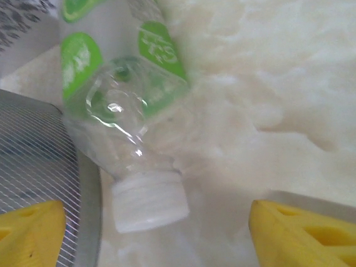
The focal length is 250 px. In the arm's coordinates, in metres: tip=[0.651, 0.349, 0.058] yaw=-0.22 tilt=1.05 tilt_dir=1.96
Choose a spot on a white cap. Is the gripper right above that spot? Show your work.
White cap: pixel (148, 201)
Where the gripper would land: (158, 212)
Error right in the picture: about -0.003 m
Error up in the picture: about 0.003 m
Picture right, in the arm's axes = (cos(yaw), sin(yaw)) = (cos(-0.22), sin(-0.22)) = (0.976, -0.218)
Picture up, in the arm's axes = (-sin(yaw), cos(yaw)) = (0.218, 0.976)
Move = error right * picture right + error up * picture up = -0.003 * (0.976, -0.218) + 0.003 * (0.218, 0.976) = (-0.002, 0.004) m
Goal = tip + move = (0.651, 0.349) + (-0.002, 0.004) = (0.649, 0.353) m
Distance to move = sqrt((-0.002)^2 + 0.004^2) = 0.004 m
Lined up (within 0.02 m)? 0.004 < 0.02, so yes
